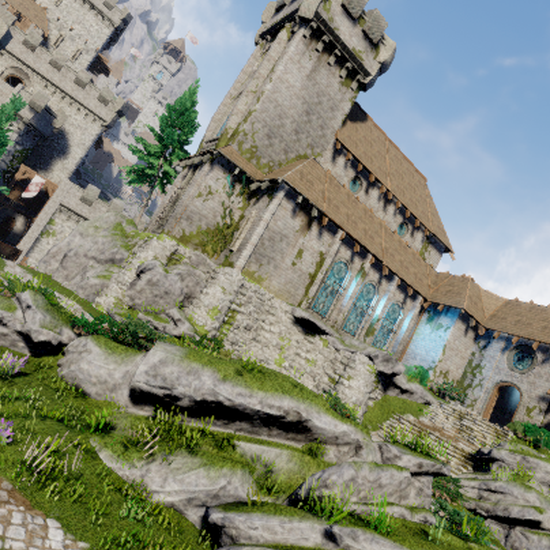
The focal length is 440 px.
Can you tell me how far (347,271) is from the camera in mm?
27933

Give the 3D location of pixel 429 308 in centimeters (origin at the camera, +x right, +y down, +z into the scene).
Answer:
(1143, 239, 3162)

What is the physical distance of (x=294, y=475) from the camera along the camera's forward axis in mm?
11929

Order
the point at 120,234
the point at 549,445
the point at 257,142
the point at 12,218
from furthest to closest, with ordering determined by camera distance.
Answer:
the point at 12,218 → the point at 120,234 → the point at 257,142 → the point at 549,445

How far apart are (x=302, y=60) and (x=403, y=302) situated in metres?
17.8

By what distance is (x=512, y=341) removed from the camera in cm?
2818

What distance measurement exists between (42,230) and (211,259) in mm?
30664

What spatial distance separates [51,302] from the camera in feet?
50.4

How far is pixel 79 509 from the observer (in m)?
8.89

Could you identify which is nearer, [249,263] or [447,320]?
[249,263]

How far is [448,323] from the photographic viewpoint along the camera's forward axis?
29805 millimetres

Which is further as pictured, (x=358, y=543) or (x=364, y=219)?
(x=364, y=219)

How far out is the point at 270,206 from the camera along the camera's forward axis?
79.8 ft

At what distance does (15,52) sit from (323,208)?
44.7m

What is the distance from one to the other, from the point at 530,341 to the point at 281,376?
2184 cm

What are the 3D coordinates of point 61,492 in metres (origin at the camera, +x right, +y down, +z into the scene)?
(-4.26, 4.35, 9.10)

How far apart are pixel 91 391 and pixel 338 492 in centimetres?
791

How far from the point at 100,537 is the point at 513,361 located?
27665 millimetres

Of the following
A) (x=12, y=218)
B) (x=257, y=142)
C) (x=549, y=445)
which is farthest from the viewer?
(x=12, y=218)

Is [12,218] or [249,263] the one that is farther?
[12,218]

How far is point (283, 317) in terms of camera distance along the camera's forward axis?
2474cm

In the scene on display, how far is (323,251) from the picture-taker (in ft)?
87.5

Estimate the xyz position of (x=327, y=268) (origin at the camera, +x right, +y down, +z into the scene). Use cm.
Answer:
(327, -43, 2646)
